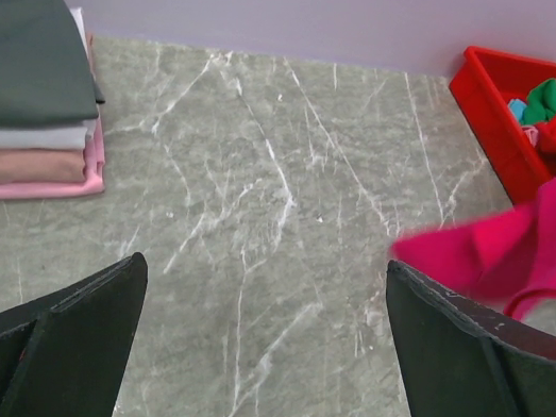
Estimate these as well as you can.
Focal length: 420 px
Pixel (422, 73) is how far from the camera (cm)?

The depth is 76.7 cm.

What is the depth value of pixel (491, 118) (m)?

Depth: 0.684 m.

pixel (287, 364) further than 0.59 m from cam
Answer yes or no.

No

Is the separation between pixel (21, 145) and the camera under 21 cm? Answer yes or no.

No

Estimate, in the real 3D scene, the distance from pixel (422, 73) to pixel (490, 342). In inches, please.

Estimated: 30.6 in.

